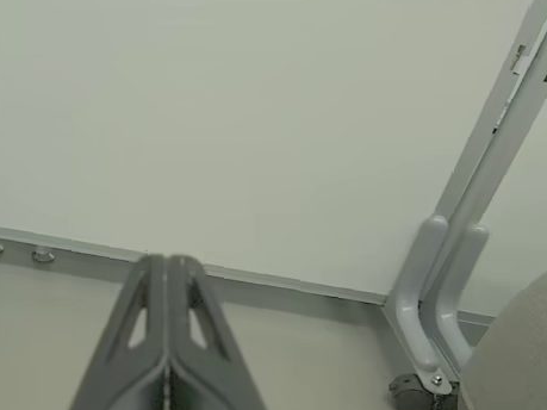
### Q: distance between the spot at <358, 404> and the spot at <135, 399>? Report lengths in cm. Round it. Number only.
84

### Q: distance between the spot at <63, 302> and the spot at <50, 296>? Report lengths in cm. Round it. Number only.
2

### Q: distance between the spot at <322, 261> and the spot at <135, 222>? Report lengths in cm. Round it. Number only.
30

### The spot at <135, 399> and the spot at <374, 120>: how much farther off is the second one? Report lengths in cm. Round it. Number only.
80

